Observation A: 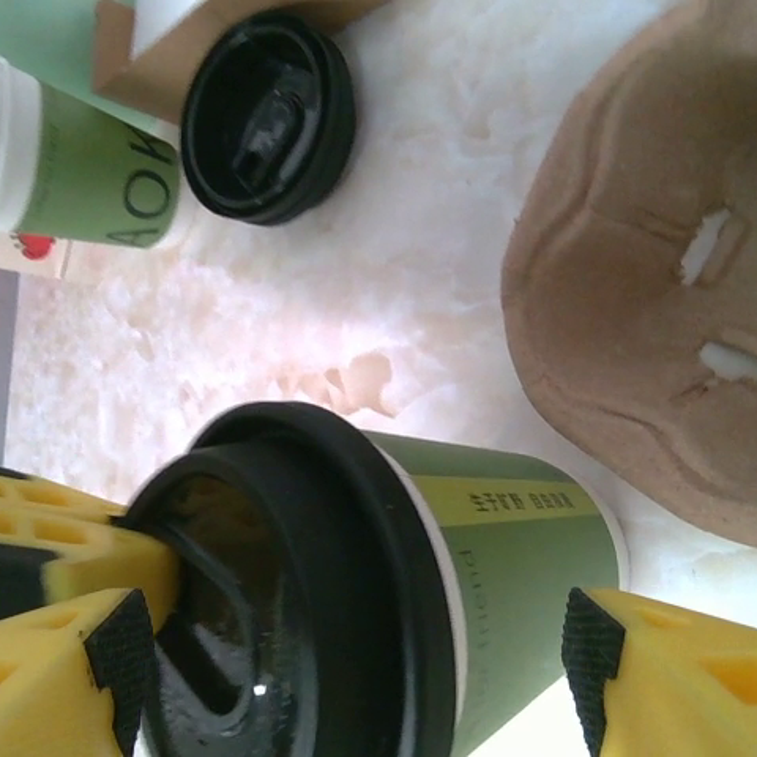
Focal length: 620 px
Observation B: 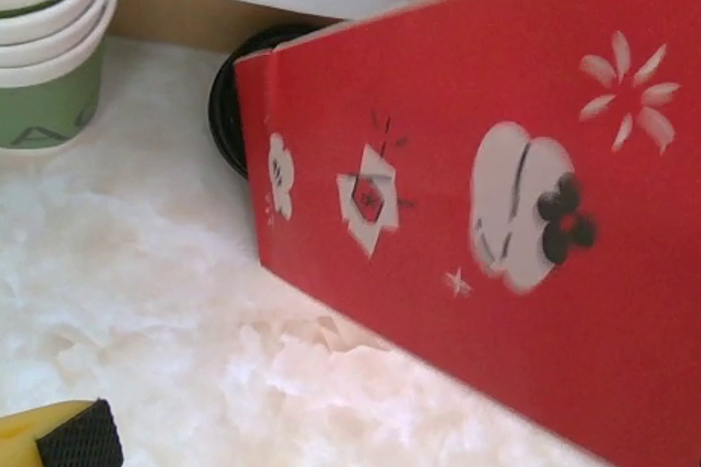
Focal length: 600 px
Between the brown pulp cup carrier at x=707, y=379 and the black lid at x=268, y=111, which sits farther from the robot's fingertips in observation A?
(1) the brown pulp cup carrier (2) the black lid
2
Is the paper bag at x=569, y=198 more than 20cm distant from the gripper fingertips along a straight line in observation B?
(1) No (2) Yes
1
